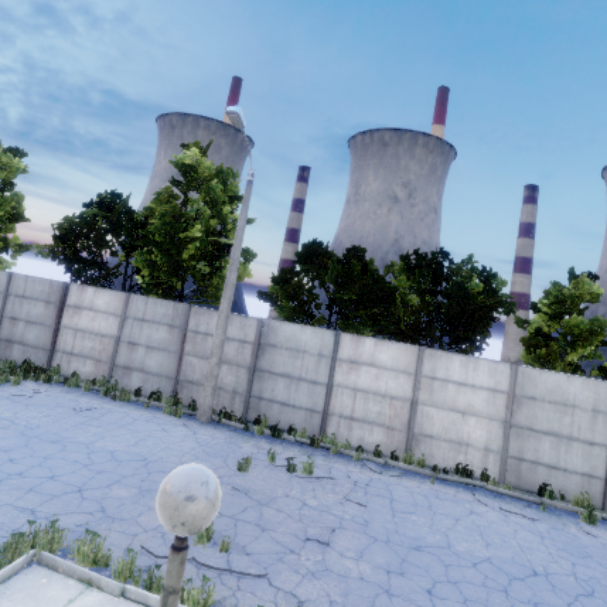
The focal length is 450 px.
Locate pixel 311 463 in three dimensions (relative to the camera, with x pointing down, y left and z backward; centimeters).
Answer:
(414, -24, -1261)

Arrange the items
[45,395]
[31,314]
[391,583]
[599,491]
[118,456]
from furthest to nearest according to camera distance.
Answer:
[31,314] > [45,395] > [599,491] > [118,456] > [391,583]

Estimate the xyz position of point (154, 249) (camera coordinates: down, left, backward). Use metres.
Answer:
(-2.17, 5.78, -17.65)

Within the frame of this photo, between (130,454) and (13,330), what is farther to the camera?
(13,330)

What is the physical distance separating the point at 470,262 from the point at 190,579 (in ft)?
54.5

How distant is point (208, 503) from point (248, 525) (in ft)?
26.2

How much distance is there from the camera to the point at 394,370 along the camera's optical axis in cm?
1576

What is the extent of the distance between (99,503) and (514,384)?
1200 cm

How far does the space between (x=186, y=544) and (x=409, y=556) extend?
8.34m

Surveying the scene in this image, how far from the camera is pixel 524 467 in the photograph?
1462 cm

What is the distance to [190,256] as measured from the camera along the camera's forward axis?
1875 cm

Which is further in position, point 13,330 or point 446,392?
point 13,330

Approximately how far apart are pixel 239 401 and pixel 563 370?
12622 mm

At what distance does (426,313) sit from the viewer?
2261 cm

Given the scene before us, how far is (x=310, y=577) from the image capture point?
8.17 meters

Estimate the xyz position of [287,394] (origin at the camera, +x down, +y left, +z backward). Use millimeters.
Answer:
(3119, 538, -16639)

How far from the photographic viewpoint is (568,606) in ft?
28.4

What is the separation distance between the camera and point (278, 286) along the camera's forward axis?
19.5 meters

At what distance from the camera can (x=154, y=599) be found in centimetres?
680

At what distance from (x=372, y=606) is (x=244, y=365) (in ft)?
33.3

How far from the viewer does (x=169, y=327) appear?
1796cm

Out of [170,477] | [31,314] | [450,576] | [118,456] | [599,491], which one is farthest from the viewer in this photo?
[31,314]

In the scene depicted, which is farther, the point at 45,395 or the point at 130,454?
the point at 45,395
